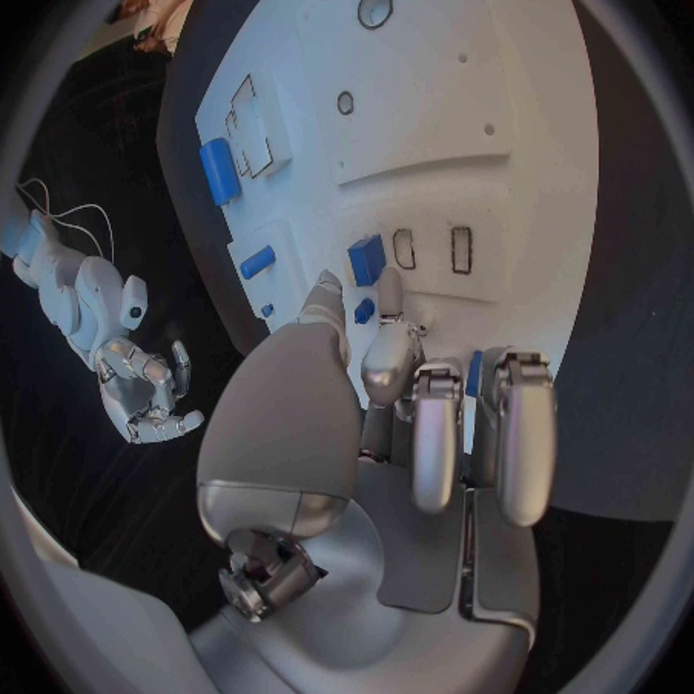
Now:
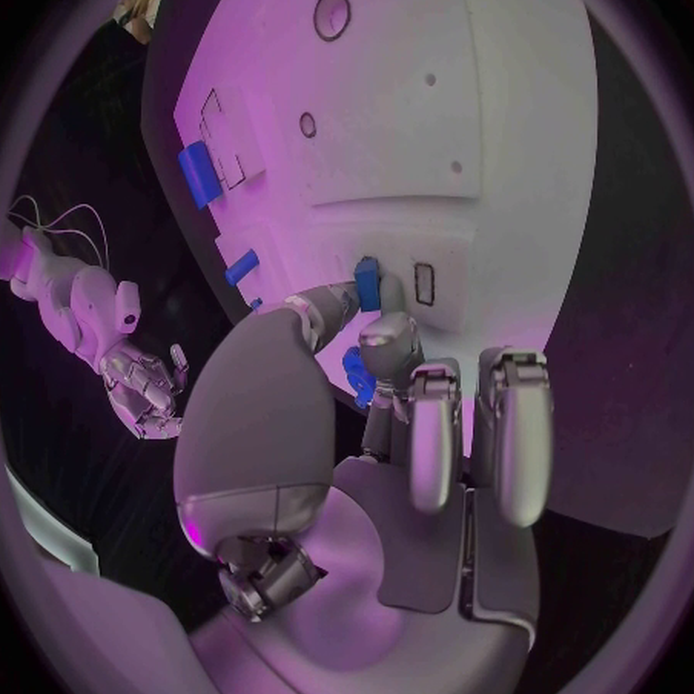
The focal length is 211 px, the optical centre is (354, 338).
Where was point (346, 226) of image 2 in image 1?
[378, 201]
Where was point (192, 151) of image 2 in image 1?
[214, 145]
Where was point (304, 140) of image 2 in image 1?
[341, 118]
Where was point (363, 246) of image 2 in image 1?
[396, 218]
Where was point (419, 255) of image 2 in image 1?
[457, 218]
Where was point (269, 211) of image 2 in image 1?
[291, 202]
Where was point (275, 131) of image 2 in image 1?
[307, 117]
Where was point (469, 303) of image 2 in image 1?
[505, 267]
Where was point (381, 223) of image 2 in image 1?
[416, 194]
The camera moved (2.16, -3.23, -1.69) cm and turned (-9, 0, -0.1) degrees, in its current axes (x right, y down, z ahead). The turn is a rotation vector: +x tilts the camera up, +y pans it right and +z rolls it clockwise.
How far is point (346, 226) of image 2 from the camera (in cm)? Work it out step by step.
Match in image 1: (378, 201)
Lens distortion: too large to triangulate
Depth ≈ 13.2 cm
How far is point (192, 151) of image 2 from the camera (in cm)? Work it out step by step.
Match in image 1: (214, 145)
Lens distortion: too large to triangulate
Depth ≈ 15.3 cm
